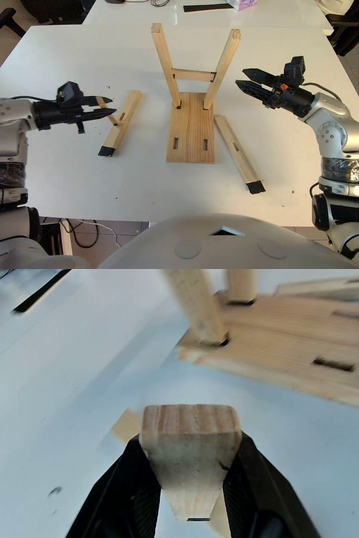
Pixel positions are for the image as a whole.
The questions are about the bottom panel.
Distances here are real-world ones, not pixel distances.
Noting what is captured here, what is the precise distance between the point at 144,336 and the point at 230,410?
0.30 m

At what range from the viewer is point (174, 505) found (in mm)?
101

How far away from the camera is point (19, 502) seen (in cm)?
21.1

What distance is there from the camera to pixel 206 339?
0.23 m

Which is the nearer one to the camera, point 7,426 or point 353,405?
point 353,405

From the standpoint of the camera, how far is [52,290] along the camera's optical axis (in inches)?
21.42

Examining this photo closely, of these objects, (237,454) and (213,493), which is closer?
(237,454)

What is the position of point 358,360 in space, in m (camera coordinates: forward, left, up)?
(0.180, -0.180, 0.044)

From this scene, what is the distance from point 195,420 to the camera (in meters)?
0.06

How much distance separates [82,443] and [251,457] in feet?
0.75

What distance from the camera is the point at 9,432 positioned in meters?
0.28

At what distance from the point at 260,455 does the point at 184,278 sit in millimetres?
169

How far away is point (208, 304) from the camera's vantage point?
19.2 centimetres

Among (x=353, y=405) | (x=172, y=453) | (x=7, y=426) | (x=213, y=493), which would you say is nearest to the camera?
(x=172, y=453)

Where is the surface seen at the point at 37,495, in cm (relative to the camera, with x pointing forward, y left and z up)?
(21.0, 16.5, -10.7)

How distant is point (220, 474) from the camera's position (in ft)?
0.24

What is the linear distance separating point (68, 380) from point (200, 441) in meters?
0.32
